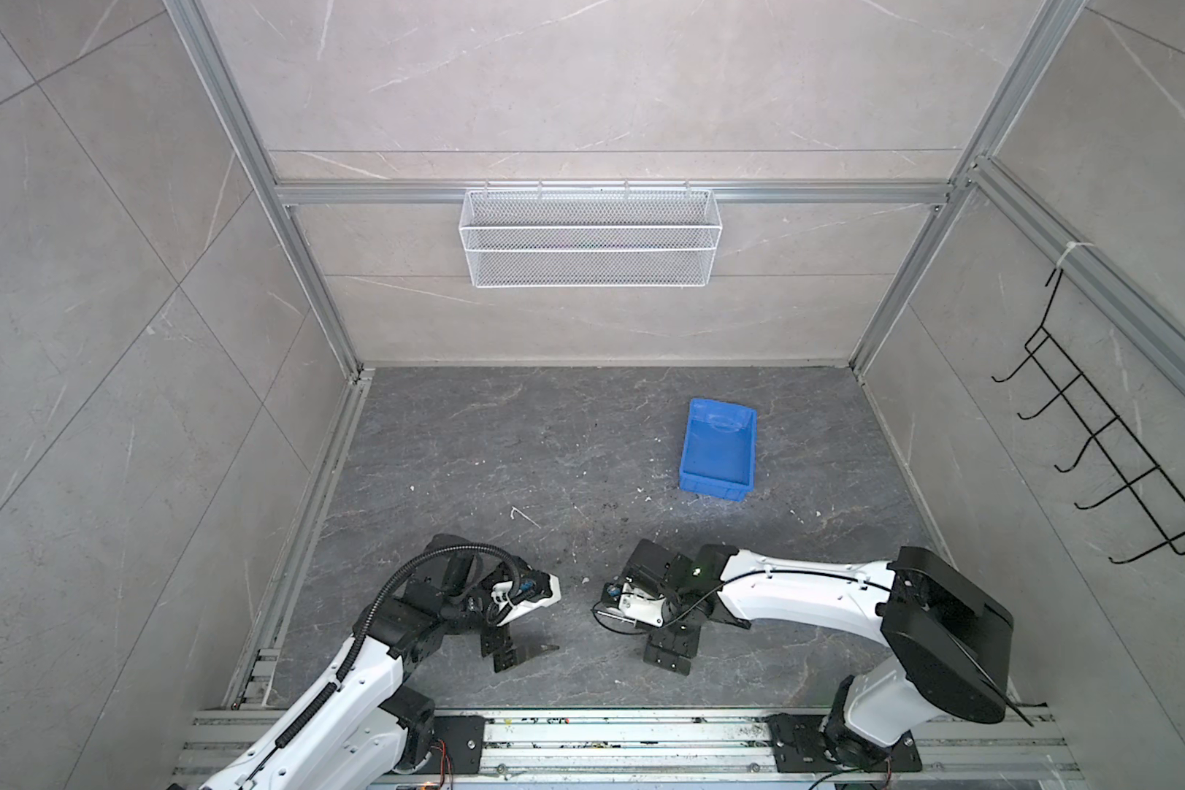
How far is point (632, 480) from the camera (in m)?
1.041
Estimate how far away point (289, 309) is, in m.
1.024
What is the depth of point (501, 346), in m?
1.242
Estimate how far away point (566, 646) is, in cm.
83.9
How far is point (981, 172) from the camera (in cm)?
88.3
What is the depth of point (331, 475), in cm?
106.5
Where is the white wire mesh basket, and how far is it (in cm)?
(505, 247), 95.9 cm
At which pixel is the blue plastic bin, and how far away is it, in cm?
(718, 439), 109.9 cm
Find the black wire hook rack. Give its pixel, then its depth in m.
(1110, 458), 0.680 m
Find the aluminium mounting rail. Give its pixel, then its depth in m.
(589, 747), 0.761 m
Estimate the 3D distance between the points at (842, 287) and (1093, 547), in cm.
61.0
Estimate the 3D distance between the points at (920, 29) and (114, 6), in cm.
106.2
